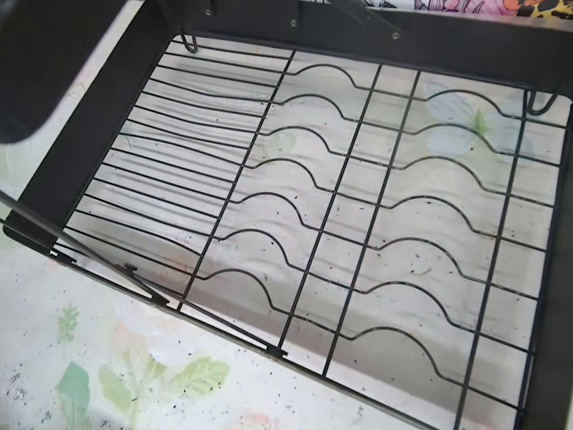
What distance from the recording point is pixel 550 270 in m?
0.25

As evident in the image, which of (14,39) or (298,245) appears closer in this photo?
(14,39)

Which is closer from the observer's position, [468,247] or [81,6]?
[81,6]

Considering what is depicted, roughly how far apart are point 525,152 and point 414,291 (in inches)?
5.60

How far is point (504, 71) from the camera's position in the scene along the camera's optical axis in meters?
0.32

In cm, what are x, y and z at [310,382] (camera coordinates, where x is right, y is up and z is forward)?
(1.8, -12.3, 25.9)

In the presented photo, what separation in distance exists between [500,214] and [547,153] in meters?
0.06

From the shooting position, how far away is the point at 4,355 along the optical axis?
305 mm

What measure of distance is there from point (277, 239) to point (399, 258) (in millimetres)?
102

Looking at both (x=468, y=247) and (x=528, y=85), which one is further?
(x=528, y=85)

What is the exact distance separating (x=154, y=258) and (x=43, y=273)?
0.405 ft

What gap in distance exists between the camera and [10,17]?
7.3cm

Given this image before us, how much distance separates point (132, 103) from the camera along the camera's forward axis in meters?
0.39

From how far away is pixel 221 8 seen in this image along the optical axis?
37.4cm

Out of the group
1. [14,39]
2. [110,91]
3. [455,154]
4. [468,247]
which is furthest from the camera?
[110,91]

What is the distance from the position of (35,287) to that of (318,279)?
0.28 m

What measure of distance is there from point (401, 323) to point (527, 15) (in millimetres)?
354

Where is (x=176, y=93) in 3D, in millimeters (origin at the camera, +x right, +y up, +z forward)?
(-124, 122, 402)

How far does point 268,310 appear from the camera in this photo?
0.29 m

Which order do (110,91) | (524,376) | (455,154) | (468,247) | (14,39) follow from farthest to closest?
1. (110,91)
2. (455,154)
3. (468,247)
4. (524,376)
5. (14,39)

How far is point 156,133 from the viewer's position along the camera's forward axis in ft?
1.26

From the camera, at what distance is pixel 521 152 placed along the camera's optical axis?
302 millimetres

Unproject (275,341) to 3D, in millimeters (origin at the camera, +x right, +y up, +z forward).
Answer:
(-10, -99, 275)
